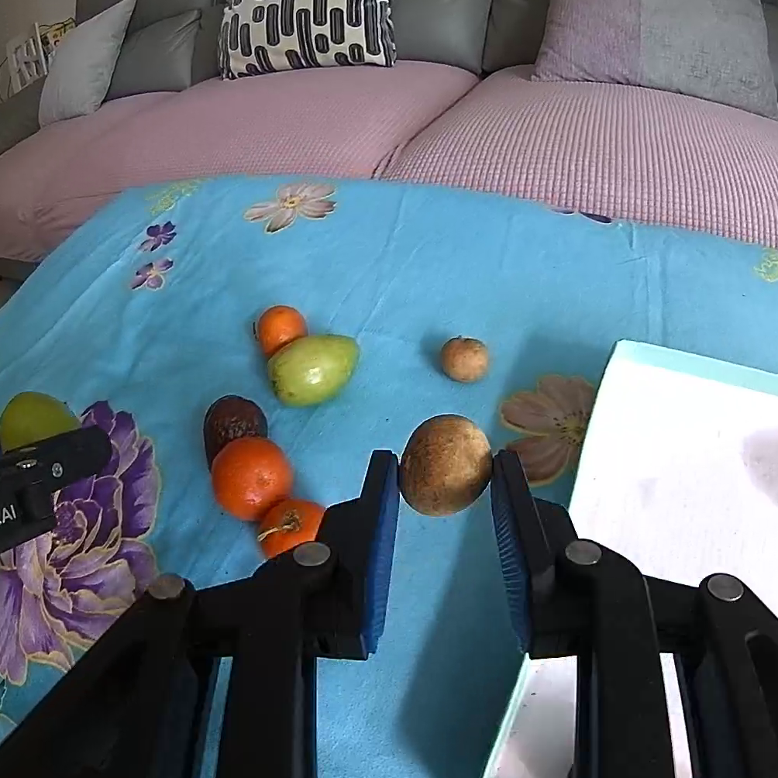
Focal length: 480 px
From the middle of the image, which direction, left or right, should a sideways sweep go so that it reaches the border having never met the dark brown fruit @ (233, 420)?
Right.
If the round brown fruit @ (446, 465) were packed so it is in the same image column as the dark brown fruit @ (233, 420), would that mean pushing it left?
Yes.
If the round brown fruit @ (446, 465) is ranked as more distant from the camera than the green pear-like fruit @ (312, 370), is that ranking correct or wrong?
Wrong.
Should a gripper that must stay clear of the green pear-like fruit @ (312, 370) avoid moving left from the round brown fruit @ (446, 465), as seen by the camera?
Yes.
For someone being photographed and looking back at this camera, is the white tray @ (776, 507) on their right or left?
Left.
Which half, bottom or top, does the white tray @ (776, 507) occupy after the frame is given a three-quarter turn anticlockwise?
Bottom.
